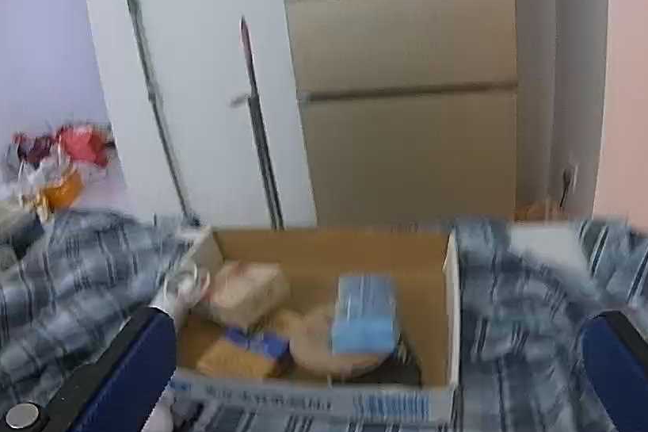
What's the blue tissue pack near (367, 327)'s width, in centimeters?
The width of the blue tissue pack near (367, 327) is 4.0cm.

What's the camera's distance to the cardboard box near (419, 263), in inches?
The distance between the lens and the cardboard box near (419, 263) is 17.7in.

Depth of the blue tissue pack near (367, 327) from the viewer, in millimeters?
The blue tissue pack near (367, 327) has a depth from the camera of 303mm.

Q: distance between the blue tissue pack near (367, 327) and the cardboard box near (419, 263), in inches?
The vector from the blue tissue pack near (367, 327) to the cardboard box near (419, 263) has a length of 6.1in.

